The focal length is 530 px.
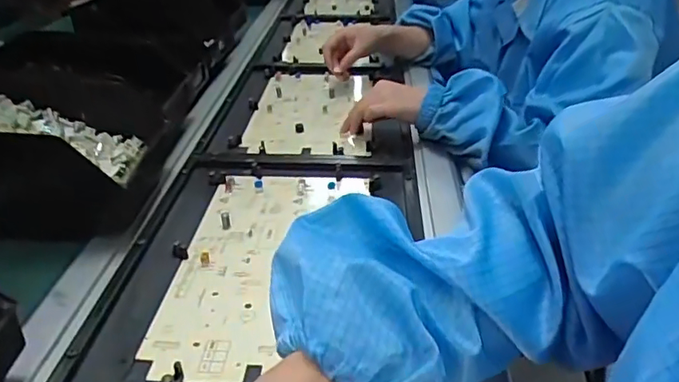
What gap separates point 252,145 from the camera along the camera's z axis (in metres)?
0.685

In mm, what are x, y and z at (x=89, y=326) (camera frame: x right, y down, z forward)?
(-196, 106, 418)

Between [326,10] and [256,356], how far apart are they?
942mm

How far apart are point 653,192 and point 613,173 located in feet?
0.061

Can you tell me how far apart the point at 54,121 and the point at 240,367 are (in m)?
0.358

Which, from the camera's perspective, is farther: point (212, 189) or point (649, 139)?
point (212, 189)

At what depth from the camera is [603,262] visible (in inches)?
9.78

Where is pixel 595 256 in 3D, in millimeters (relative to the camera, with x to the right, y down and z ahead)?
(121, 31, 252)

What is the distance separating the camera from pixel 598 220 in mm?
251

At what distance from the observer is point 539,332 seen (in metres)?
0.293

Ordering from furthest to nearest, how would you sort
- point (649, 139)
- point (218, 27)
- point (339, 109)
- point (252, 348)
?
point (218, 27) > point (339, 109) > point (252, 348) > point (649, 139)

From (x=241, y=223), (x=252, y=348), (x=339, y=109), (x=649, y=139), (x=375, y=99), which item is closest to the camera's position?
(x=649, y=139)

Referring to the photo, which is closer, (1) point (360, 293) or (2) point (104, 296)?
(1) point (360, 293)

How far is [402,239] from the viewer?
28.6 centimetres

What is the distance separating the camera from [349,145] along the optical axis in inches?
27.78

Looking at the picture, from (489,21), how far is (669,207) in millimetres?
690

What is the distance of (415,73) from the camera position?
0.902 m

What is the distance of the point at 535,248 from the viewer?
0.971ft

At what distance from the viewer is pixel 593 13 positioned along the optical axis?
58.2cm

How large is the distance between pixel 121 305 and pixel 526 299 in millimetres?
322

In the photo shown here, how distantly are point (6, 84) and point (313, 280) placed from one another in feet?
1.581

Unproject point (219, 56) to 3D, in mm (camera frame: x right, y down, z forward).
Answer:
(-198, -221, 877)

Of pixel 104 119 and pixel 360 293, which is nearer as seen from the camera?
pixel 360 293
